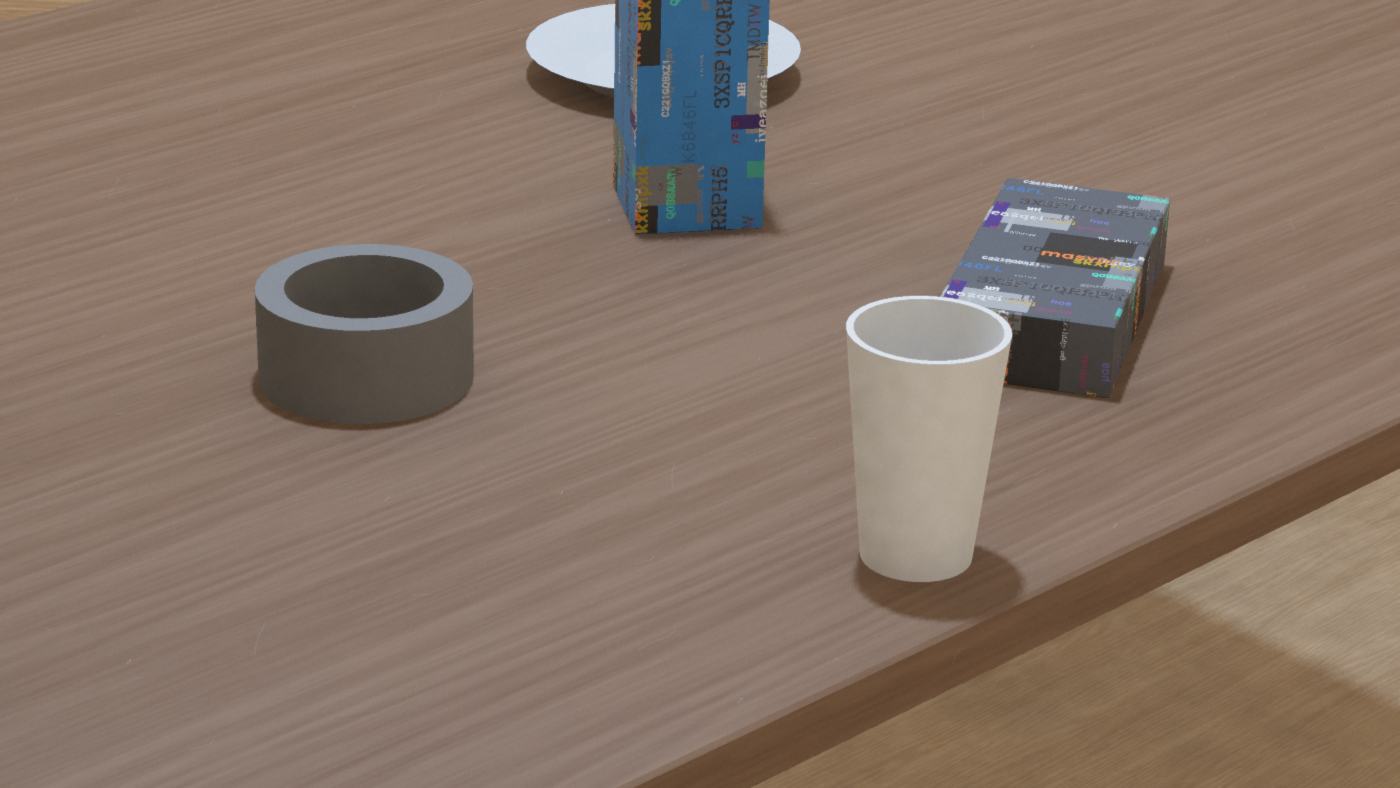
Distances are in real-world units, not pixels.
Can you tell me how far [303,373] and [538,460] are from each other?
12.1 centimetres

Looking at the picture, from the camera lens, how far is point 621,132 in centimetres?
169.5

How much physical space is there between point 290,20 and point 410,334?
58.9 centimetres

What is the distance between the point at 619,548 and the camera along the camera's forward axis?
135.1cm

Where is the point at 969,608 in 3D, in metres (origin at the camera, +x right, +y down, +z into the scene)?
(0.113, 0.090, 1.310)

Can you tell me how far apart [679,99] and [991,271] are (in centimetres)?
20.9

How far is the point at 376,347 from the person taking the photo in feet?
4.727

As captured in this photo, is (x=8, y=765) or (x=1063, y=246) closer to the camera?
(x=8, y=765)

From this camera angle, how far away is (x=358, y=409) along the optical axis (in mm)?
1453

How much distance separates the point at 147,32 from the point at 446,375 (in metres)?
0.579

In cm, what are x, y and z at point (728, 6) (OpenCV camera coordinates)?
(1.5, -20.2, 162.5)

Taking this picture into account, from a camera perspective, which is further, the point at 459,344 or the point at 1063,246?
the point at 1063,246

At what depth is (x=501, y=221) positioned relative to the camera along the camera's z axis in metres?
1.685

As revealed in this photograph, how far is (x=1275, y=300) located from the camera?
5.284ft

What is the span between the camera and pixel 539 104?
185.1 centimetres

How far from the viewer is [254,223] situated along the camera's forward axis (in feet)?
5.495

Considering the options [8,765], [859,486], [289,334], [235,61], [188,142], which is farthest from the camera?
[235,61]
